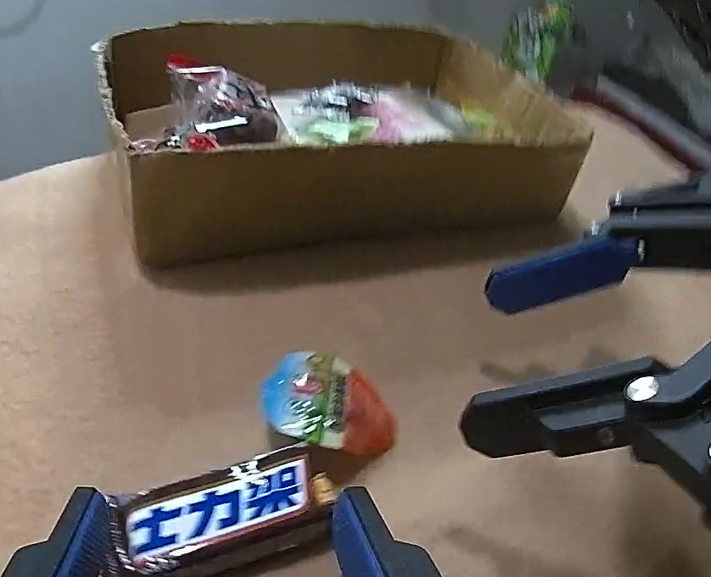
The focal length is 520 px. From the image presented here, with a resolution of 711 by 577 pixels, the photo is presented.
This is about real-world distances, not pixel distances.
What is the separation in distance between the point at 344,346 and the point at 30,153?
2.048ft

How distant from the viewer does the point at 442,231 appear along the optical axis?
0.28 m

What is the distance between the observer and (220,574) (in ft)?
0.43

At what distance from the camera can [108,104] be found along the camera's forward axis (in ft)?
0.65

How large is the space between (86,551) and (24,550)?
0.58 inches

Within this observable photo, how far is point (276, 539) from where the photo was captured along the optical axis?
13.1cm

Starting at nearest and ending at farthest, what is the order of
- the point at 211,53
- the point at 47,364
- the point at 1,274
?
1. the point at 47,364
2. the point at 1,274
3. the point at 211,53

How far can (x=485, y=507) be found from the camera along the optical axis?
169 millimetres

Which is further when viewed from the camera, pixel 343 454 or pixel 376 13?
pixel 376 13

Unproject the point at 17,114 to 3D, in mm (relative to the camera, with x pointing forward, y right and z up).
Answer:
(560, -426, 251)

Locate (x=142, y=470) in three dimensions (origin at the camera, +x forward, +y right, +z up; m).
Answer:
(0.151, -0.068, -0.059)

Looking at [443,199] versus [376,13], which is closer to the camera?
[443,199]

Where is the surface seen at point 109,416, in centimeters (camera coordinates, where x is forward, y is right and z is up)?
(16.3, -8.5, -4.4)

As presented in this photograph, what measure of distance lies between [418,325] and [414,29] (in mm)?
257

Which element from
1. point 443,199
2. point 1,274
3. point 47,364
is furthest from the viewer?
point 443,199

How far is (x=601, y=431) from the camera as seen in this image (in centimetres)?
10.7

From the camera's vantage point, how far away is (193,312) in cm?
20.6

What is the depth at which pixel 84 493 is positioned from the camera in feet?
0.32

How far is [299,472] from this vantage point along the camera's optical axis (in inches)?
5.68

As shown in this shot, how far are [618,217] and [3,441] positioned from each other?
9.40 inches

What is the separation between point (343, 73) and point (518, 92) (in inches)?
5.01

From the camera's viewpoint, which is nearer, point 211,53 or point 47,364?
point 47,364

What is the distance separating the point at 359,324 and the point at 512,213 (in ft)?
0.44
